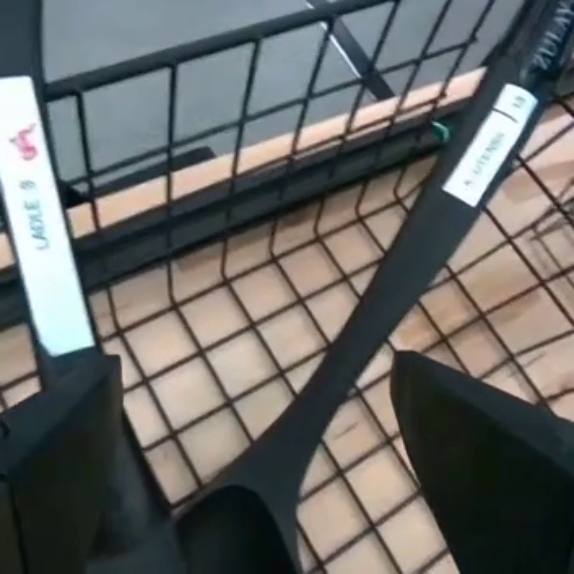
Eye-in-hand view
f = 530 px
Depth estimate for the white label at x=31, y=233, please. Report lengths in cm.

The depth is 13.0 cm.

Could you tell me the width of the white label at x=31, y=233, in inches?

Maybe 0.5 in.

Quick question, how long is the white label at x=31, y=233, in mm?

Roughly 69 mm at its longest.

